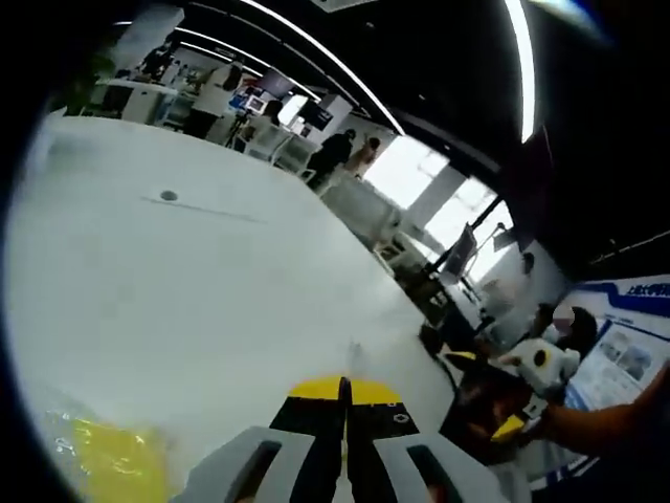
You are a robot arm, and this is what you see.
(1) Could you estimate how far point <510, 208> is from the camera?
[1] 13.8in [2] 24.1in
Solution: 2
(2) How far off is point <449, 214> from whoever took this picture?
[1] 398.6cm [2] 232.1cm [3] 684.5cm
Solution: 1
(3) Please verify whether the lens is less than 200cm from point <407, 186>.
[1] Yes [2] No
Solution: 2
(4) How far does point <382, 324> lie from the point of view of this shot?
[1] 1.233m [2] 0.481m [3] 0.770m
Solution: 2
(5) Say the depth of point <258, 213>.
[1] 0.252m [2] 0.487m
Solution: 2
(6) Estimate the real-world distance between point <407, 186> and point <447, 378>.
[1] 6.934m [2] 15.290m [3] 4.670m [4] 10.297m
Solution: 3
